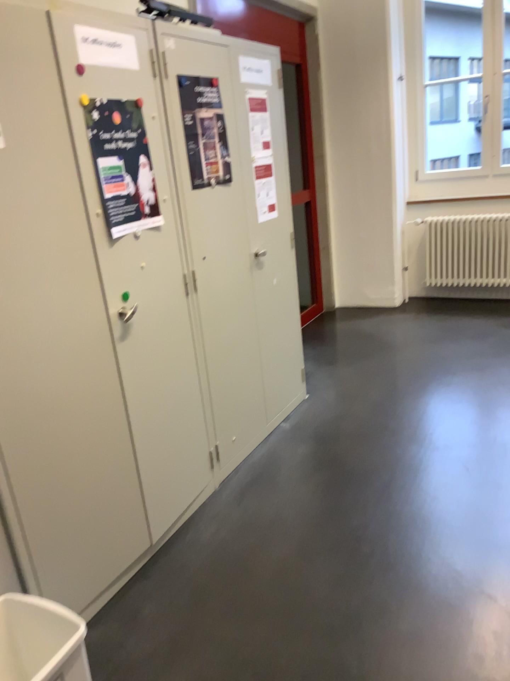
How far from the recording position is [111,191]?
1.84m

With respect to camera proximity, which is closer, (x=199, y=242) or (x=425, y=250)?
(x=199, y=242)

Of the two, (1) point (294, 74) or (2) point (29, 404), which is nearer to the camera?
(2) point (29, 404)

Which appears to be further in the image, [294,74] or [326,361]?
[294,74]

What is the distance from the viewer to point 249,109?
103 inches

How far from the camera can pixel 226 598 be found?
1.90 metres

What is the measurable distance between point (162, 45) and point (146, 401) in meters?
1.28

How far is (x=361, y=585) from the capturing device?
189 cm

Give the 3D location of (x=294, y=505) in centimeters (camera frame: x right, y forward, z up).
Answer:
(17, 236, -72)

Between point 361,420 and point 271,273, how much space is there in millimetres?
928

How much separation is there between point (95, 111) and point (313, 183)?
10.5 ft

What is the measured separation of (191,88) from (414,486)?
1872mm

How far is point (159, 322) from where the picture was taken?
212cm

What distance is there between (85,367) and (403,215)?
3.78 m

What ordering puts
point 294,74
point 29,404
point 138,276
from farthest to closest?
point 294,74 → point 138,276 → point 29,404

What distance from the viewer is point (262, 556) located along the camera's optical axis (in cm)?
208

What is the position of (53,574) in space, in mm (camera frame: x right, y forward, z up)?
(-617, 1736, -742)

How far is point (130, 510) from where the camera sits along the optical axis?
2.02m

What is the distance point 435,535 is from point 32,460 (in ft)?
4.73

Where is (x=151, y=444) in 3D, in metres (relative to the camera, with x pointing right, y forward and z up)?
(-0.38, 2.11, -0.41)

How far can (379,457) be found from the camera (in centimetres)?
266

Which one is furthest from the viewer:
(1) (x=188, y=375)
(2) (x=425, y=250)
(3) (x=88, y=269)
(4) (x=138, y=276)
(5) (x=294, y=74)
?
(2) (x=425, y=250)

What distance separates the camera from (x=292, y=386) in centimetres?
324
